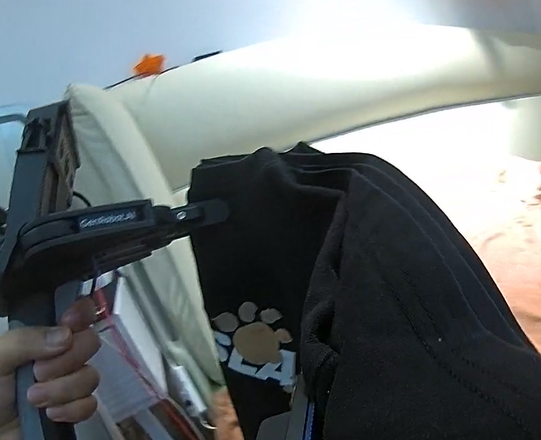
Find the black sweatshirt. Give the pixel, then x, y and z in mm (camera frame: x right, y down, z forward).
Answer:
(402, 318), at (36, 27, 100)

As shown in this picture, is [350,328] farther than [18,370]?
No

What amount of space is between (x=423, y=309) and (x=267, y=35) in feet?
3.397

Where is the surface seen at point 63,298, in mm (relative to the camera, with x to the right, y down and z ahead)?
(-113, 36, 184)

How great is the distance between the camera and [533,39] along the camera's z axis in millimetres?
1065

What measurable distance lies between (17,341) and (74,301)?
0.040 meters

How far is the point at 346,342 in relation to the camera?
0.104m

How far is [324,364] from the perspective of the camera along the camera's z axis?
0.105 m

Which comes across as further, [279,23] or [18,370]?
[279,23]

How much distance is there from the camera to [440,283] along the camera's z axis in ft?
0.333

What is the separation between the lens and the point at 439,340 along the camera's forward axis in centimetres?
9.1

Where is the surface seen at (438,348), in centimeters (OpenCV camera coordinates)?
(4.3, 3.3, 8.9)

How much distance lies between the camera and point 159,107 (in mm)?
830

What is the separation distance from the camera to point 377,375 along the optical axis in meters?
0.091

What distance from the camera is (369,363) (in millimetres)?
96

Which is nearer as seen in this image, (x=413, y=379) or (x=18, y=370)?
(x=413, y=379)

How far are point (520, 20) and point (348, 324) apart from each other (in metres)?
1.535

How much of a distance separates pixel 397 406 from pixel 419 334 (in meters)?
0.021
